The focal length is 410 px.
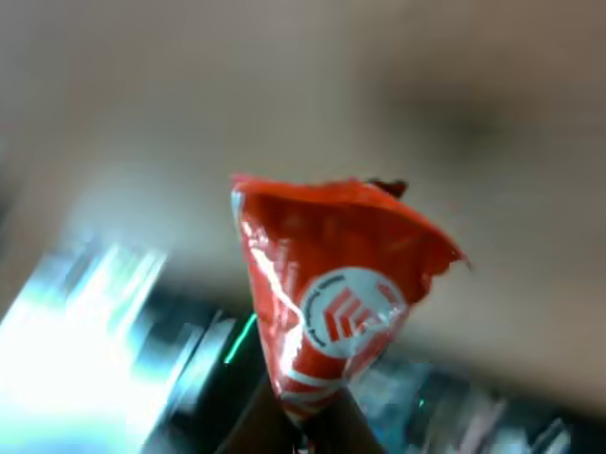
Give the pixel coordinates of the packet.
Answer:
(333, 296)

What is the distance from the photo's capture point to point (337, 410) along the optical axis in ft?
0.219

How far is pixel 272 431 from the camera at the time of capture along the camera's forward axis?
0.199 ft

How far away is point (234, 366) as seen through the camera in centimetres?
34.1

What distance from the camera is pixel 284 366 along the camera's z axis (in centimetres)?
6.8

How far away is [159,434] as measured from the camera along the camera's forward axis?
12.99 inches

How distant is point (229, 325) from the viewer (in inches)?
14.18

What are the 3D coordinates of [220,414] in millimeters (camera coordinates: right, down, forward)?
(-67, 153, 333)

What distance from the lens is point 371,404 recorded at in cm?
31.1

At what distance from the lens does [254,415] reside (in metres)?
0.066
